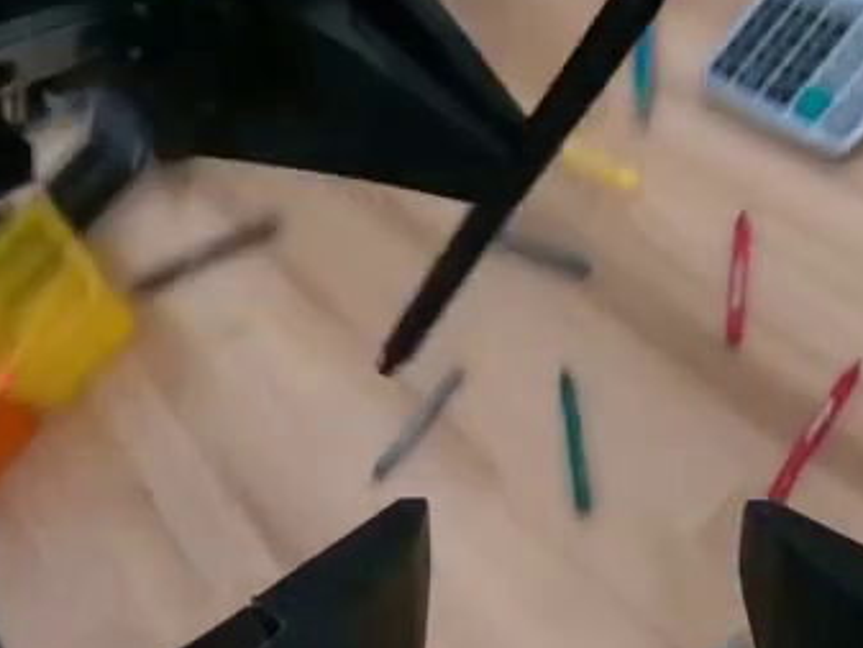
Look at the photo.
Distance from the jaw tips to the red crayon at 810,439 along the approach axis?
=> approximately 29.3 centimetres
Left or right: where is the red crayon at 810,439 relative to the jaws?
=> right
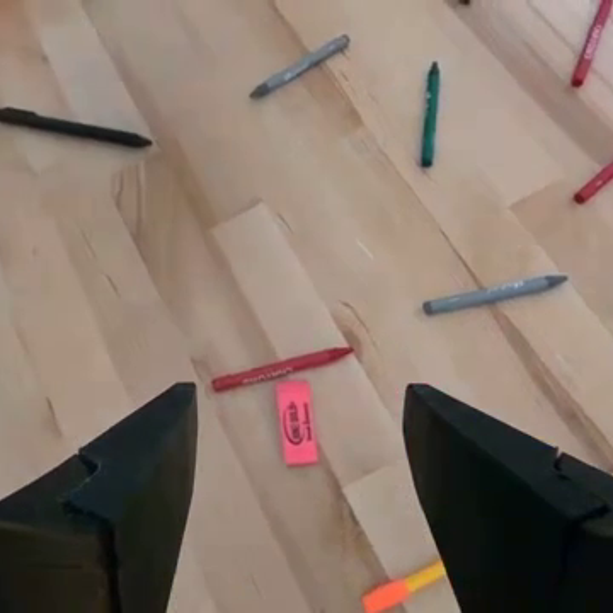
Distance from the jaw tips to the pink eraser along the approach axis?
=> approximately 19.8 centimetres
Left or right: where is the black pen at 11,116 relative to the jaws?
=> left
